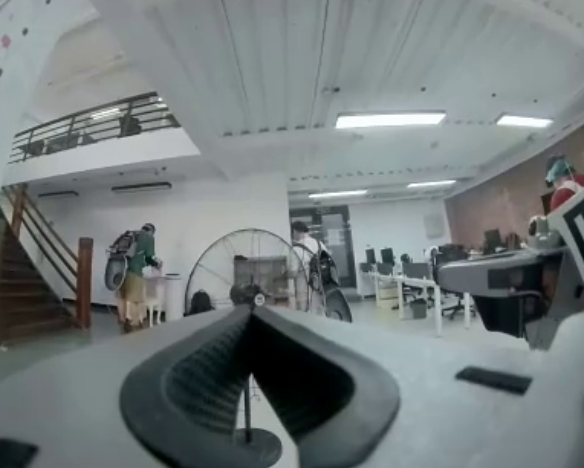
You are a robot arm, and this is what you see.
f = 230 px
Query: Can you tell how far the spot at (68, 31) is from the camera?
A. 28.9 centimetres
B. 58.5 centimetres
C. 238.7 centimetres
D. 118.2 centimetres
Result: C
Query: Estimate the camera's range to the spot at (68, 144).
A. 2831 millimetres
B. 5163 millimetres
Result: A
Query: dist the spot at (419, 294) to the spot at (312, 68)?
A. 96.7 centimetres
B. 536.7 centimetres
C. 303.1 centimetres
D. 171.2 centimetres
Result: B
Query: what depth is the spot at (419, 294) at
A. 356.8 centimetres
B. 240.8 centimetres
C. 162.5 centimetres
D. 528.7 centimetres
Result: D
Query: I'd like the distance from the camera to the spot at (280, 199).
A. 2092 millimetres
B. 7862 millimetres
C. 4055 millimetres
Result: C
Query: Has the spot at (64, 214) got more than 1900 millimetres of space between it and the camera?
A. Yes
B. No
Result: A
